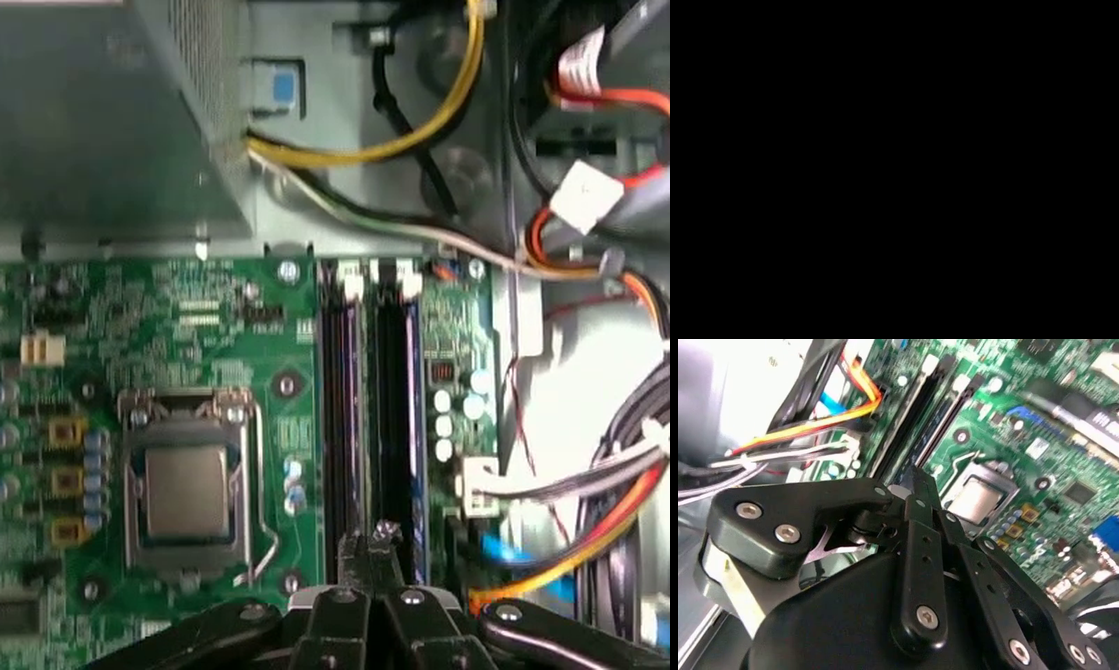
Does the green motherboard near (1063, 462) lie beyond 10 cm of the camera?
Yes
For the surface at (985, 619) and the surface at (930, 472), which is farther from the camera?
surface at (930, 472)
Tell me how far into the scene the surface at (769, 458) sits, measured from the camera. Use cm. Leave out the unit.
15.0
Find the distance between the surface at (736, 572) and the camera. Use cm. Leave out the unit.
7.1
How far into the scene is the surface at (959, 486), counting from the camera in cm? Leave out the unit.
20.7
Where along the depth axis is the surface at (943, 652), counting from the camera in cm? Leave out the unit.
6.6
distance from the green motherboard near (1063, 462) to the surface at (943, 652) in cm? Leave out the unit.
18.4
